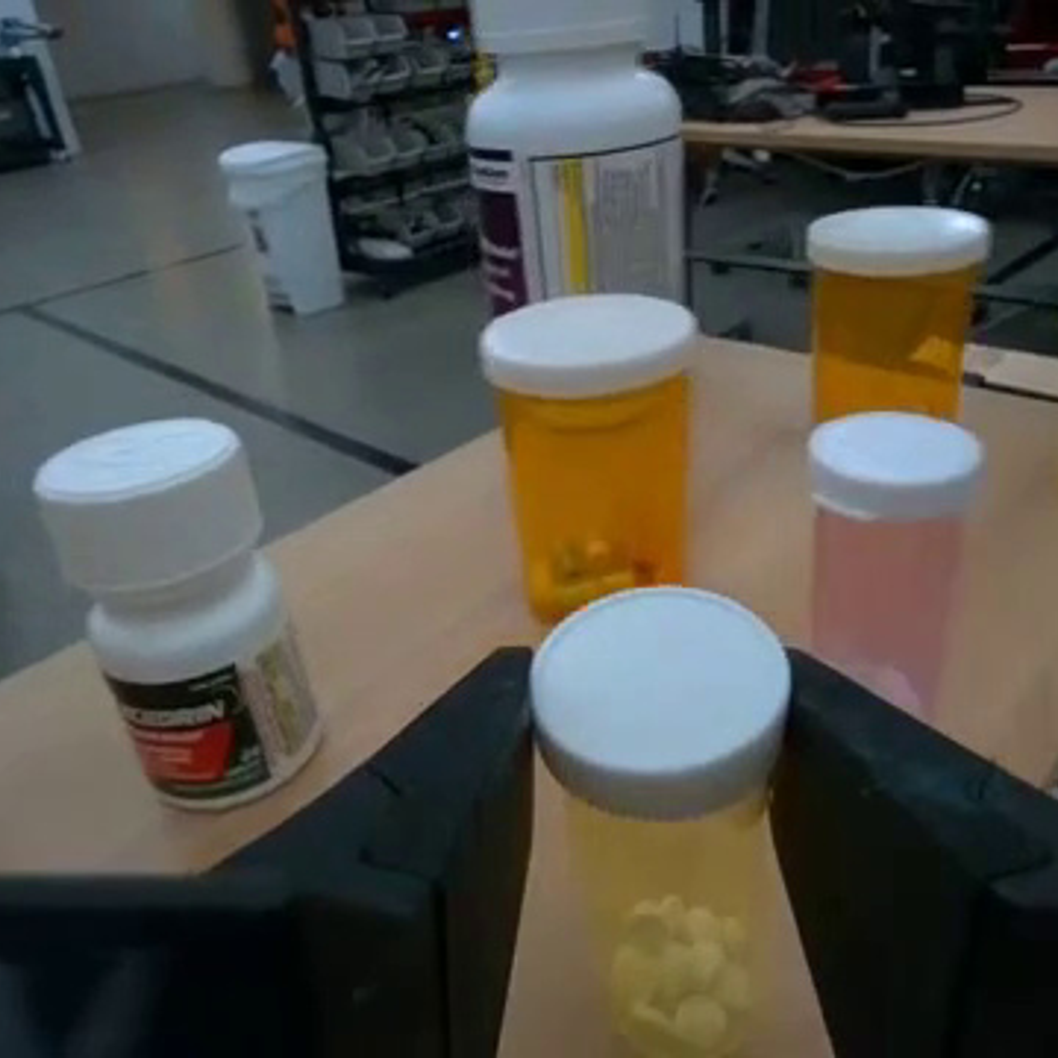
<question>How much is the width of the small white bottle at pixel (142, 489)? Answer in m. Digits only.</question>
<answer>0.032</answer>
<question>How far does the small white bottle at pixel (142, 489) extend at its longest? Answer in m. Digits only.</question>
<answer>0.072</answer>
<question>Give me the depth of the pink vial at pixel (894, 459). Answer in m. Digits only.</question>
<answer>0.148</answer>
